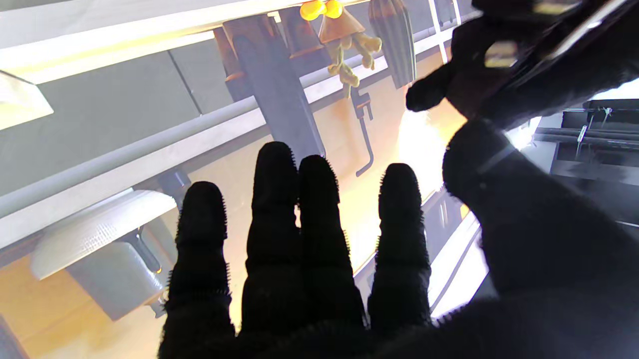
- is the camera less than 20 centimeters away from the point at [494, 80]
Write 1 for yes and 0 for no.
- 1
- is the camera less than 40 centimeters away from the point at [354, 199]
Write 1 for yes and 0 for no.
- 0
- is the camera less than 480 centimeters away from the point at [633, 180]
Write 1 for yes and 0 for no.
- 1
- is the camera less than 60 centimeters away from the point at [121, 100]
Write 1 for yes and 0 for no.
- 1
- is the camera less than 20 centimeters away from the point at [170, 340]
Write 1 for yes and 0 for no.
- 1
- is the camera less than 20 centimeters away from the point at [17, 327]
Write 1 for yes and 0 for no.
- 0
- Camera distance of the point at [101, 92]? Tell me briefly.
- I'd estimate 30.4 centimeters.
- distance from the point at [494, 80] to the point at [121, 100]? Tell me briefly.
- Just about 36.9 centimeters.
